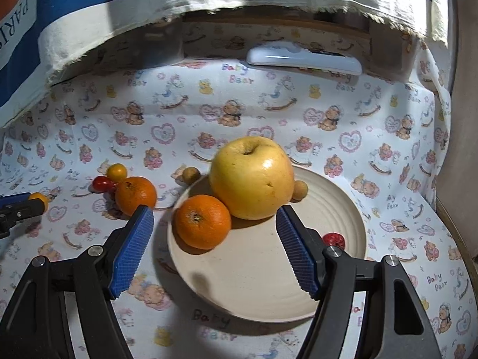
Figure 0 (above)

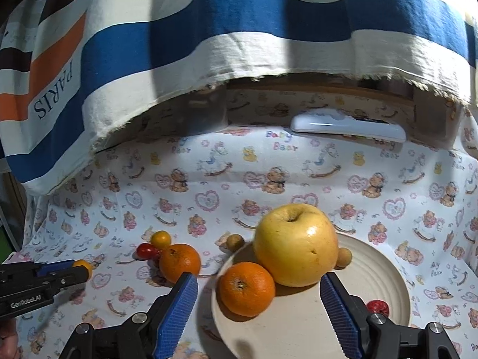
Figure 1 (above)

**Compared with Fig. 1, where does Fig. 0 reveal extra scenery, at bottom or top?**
bottom

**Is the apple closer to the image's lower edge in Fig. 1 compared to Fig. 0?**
yes

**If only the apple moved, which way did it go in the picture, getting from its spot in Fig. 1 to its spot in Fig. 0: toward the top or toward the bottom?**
toward the top

